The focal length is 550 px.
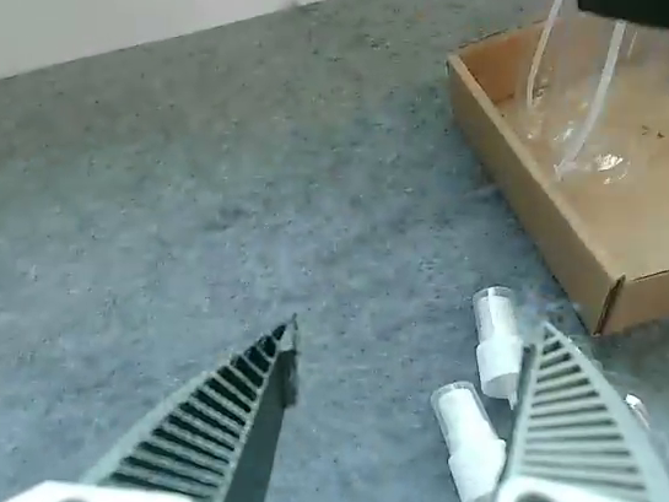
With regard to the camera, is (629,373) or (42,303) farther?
(42,303)

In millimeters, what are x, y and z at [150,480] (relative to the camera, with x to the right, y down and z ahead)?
(-29, 36, 85)

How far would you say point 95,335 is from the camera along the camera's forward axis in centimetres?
27.8

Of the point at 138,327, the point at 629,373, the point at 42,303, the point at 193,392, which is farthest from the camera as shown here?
the point at 42,303

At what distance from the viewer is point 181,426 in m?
0.10

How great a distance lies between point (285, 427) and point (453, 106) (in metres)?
0.19

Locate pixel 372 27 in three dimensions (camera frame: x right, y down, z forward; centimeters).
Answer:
(2.6, -15.5, 38.7)

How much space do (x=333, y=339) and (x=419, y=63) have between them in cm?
19.7

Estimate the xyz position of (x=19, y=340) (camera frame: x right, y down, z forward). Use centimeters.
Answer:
(-16.5, 4.7, 28.5)

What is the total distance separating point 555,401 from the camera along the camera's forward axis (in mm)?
93

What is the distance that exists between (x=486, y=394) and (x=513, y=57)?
177 mm

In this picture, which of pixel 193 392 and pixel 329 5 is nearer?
pixel 193 392

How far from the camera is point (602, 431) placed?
0.285 ft

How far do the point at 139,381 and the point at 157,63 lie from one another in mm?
261

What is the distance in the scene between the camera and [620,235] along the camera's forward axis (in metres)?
0.25

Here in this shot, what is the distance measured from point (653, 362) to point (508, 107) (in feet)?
0.51

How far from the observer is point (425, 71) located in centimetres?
34.8

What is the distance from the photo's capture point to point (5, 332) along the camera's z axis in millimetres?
290

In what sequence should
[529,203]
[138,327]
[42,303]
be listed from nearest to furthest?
[529,203]
[138,327]
[42,303]

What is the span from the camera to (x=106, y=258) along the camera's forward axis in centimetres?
30.8

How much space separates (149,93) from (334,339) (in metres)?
0.25

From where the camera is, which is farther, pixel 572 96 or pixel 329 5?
pixel 329 5

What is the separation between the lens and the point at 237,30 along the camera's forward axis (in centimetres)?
42.1
